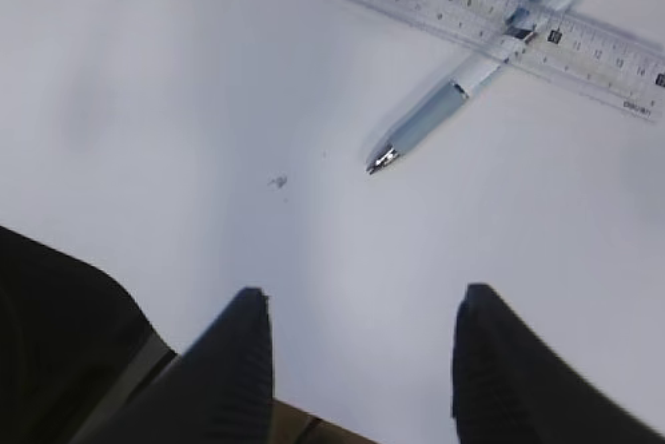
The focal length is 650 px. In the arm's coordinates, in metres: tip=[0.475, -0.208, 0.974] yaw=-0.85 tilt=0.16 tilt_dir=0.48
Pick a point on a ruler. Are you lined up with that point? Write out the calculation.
Ruler: at (578, 52)
Spot straight below the gripper: (336, 117)
Gap right in the picture ~ 0.107 m
Gap up in the picture ~ 0.029 m
Picture right, in the arm's axes = (cos(yaw), sin(yaw)) = (cos(-0.85), sin(-0.85)) = (0.660, -0.751)
Picture up, in the arm's axes = (-sin(yaw), cos(yaw)) = (0.751, 0.660)
Move = gap right * picture right + gap up * picture up = 0.107 * (0.660, -0.751) + 0.029 * (0.751, 0.660) = (0.092, -0.061) m
Goal = tip + move = (0.475, -0.208) + (0.092, -0.061) = (0.567, -0.269) m
Length of the move = sqrt(0.092**2 + (-0.061)**2) = 0.110 m
Lined up (within 0.02 m)? 0.110 >= 0.02, so no
